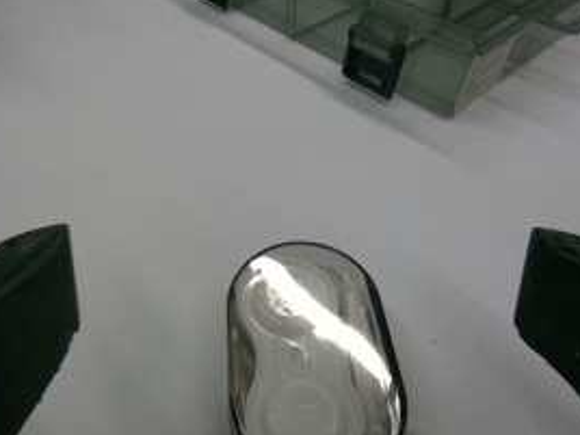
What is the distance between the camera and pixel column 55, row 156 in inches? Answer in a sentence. Pixel column 55, row 156 sits 7 inches from the camera.
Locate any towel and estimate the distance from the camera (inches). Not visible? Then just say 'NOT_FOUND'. NOT_FOUND
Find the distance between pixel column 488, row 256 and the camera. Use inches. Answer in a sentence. The distance from the camera to pixel column 488, row 256 comes out to 6 inches.
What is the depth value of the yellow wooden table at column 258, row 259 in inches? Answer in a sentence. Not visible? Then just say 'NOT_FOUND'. NOT_FOUND
